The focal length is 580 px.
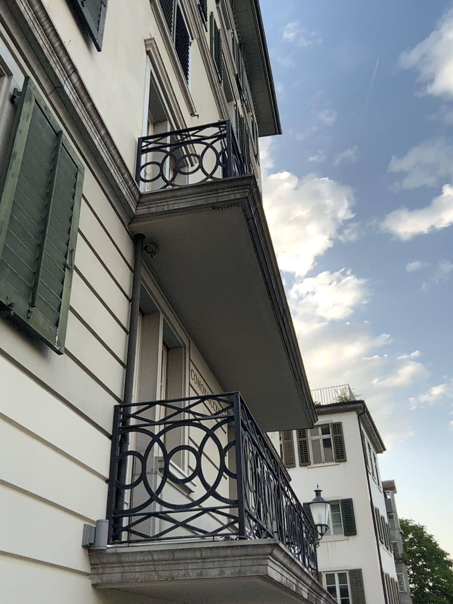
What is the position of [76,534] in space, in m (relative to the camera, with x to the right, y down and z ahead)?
(-0.81, 1.25, 3.13)

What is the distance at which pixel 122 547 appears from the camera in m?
3.19

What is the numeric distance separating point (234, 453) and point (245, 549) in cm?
57

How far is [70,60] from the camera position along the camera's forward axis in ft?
12.3

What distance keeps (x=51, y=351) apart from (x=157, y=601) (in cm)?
218

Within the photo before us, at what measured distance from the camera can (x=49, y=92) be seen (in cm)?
337

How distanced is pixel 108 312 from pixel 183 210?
3.36 feet

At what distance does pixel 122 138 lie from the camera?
489cm

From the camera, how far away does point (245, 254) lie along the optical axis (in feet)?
16.3

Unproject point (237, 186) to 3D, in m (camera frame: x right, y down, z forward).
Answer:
(0.09, -0.90, 4.49)

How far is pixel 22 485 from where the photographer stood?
2.68 m

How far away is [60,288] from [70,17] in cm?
236

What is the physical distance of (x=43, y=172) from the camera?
3.15 m

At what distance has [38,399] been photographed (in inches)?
115

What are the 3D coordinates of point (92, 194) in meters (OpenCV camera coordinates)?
(-0.92, -0.74, 3.95)

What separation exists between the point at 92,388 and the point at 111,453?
1.50 ft

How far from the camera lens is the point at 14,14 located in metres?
3.10
